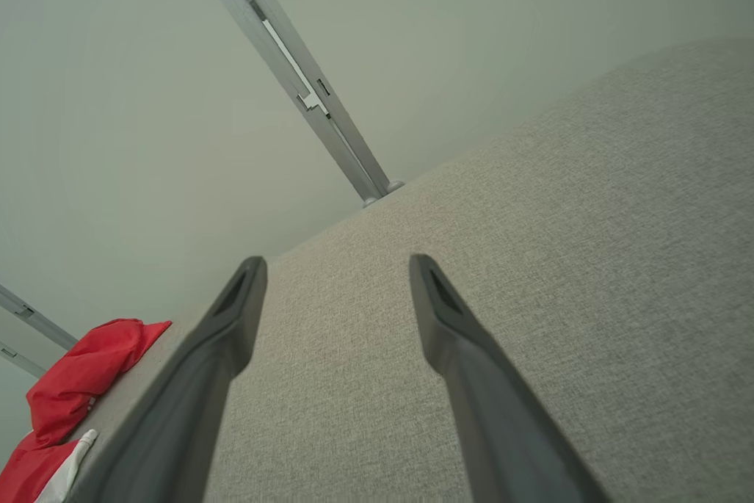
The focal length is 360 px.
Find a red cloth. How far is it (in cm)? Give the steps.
Position in the image: (108, 351)
Edges: (38, 380), (83, 416)
Apparent size = sqrt((83 - 38)^2 + (416 - 380)^2) = 58 px
Actual size: about 7.4 cm
Distance = focal length * actual size / apparent size = 360 * 7.4 / 58 = 45.9 cm
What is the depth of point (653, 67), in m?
0.324
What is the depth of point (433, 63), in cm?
61.6
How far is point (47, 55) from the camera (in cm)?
60.0
